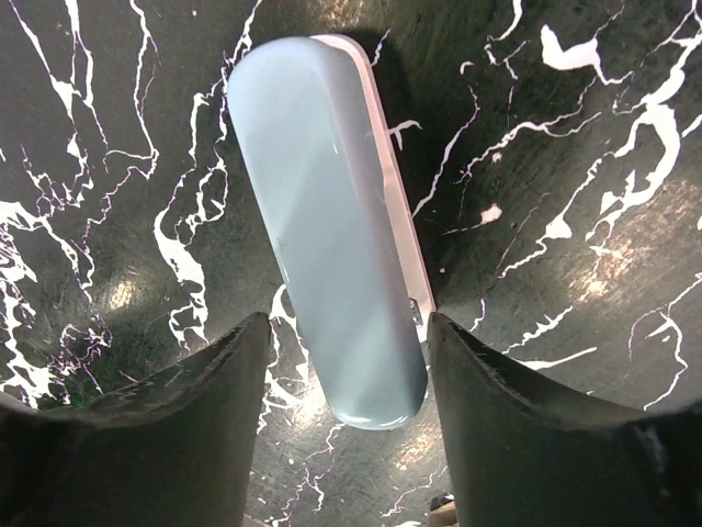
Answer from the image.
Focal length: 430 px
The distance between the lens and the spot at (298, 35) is 0.121 m.
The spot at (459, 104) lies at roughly 0.121 m from the camera.
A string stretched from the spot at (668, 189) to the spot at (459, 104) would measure 0.064 m.
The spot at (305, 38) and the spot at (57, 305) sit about 0.193 m from each other.
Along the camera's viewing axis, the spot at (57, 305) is 0.210 m out.
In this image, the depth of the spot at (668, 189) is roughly 0.120 m.
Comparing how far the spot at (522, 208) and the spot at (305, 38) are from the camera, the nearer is the spot at (305, 38).
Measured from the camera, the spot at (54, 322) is 0.218 m away.
